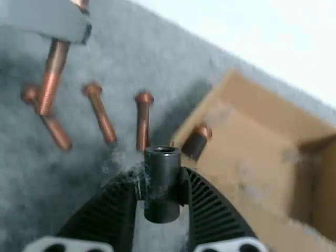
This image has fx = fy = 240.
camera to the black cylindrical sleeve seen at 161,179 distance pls From where the picture was taken, the black cylindrical sleeve seen at 161,179 is about 109 mm away.
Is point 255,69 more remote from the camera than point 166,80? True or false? True.
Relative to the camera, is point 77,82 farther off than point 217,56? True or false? False.
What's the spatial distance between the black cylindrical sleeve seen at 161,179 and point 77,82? The direct distance between the black cylindrical sleeve seen at 161,179 and point 77,82 works out to 200 mm.
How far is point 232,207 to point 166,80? As the crow flies, point 232,207 to point 166,80 is 253 mm.
